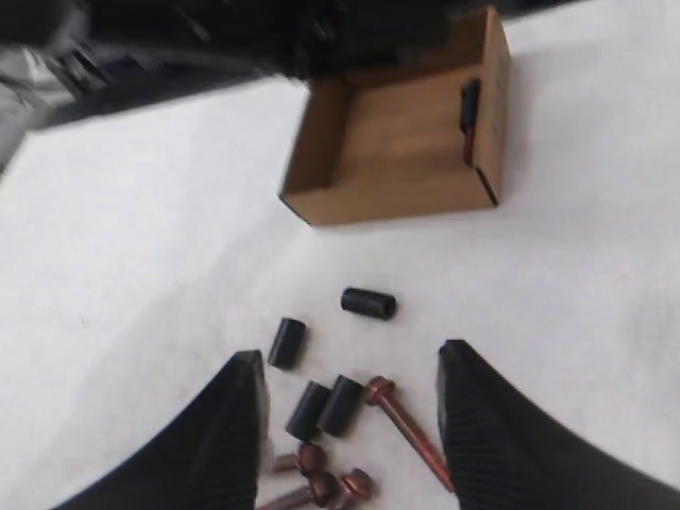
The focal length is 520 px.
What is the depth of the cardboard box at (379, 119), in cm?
38.9
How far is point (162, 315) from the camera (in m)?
0.44
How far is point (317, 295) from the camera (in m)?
0.38
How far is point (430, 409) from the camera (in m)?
0.29
